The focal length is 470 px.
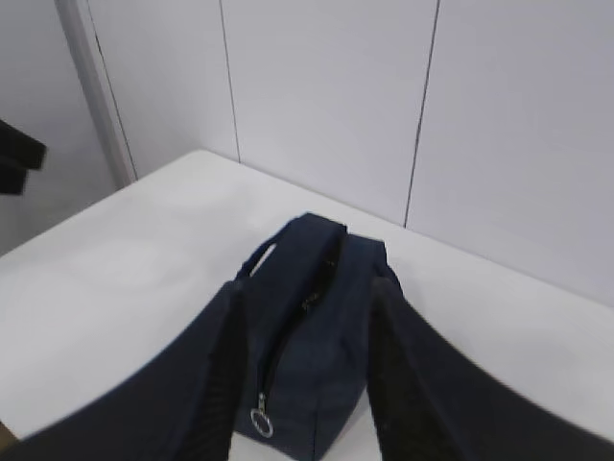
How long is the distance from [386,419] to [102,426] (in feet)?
0.191

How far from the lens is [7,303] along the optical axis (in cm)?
67.5

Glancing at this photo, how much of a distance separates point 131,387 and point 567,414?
56.9cm

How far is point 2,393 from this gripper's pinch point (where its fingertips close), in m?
0.600

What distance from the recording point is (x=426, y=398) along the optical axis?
0.230 ft

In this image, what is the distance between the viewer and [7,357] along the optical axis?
23.65 inches

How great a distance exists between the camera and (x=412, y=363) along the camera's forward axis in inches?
3.16

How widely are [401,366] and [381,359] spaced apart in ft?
0.054

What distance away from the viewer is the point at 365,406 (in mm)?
507

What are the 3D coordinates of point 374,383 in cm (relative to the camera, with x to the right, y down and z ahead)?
(1.5, 3.9, 10.7)

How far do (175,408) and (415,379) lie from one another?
37 mm

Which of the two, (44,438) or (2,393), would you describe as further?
(2,393)

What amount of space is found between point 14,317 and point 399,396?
71.6cm

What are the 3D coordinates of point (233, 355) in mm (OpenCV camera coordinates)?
(-16, 30, 100)

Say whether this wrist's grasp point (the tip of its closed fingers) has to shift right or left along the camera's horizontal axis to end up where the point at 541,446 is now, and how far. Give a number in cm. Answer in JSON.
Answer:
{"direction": "right", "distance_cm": 2.9}

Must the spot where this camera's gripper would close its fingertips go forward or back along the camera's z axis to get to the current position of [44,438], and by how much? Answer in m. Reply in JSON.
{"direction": "back", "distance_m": 0.062}

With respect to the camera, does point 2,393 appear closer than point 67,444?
No

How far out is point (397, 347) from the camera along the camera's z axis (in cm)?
8.7

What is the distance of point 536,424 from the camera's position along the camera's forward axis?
63 mm

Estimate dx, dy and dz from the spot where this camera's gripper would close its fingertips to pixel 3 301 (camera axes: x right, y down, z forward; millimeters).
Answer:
(-436, 100, 558)

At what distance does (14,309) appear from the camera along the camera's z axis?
2.182 feet

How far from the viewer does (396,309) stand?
0.328 ft

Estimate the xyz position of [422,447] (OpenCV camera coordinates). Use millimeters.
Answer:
(17, 35, 70)
